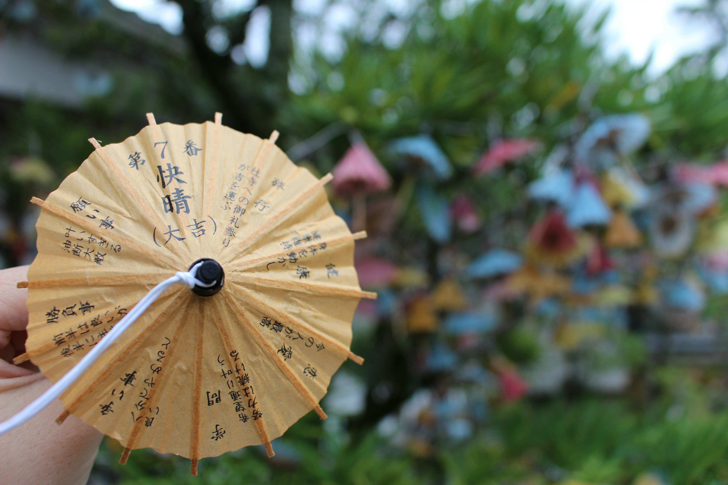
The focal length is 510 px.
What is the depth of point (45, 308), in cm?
13.8
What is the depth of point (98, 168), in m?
0.147
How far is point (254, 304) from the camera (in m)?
0.147
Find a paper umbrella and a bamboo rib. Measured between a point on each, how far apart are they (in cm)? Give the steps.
Paper umbrella: at (202, 326), depth ≈ 14.3 cm
Bamboo rib: at (196, 400), depth ≈ 14.4 cm
Offset in the image plane ≈ 2.1 cm
Depth offset = 14.4 − 14.3 = 0.1 cm
Total distance = √(offset in the image plane² + depth offset²) = √(2.1² + 0.1²) = 2.1 cm
